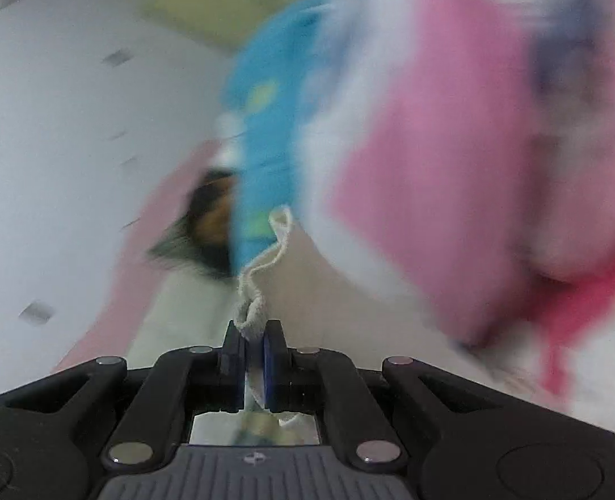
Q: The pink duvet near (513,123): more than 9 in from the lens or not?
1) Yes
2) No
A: 1) Yes
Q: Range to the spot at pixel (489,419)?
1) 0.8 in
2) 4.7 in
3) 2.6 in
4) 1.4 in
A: 3) 2.6 in
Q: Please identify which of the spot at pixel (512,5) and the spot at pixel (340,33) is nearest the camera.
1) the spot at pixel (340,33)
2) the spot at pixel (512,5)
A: 2) the spot at pixel (512,5)
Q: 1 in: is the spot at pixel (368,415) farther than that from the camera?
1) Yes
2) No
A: 1) Yes
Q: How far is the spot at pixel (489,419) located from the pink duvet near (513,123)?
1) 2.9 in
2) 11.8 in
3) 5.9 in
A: 2) 11.8 in
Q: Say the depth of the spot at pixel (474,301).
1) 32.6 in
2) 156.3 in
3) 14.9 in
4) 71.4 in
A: 3) 14.9 in
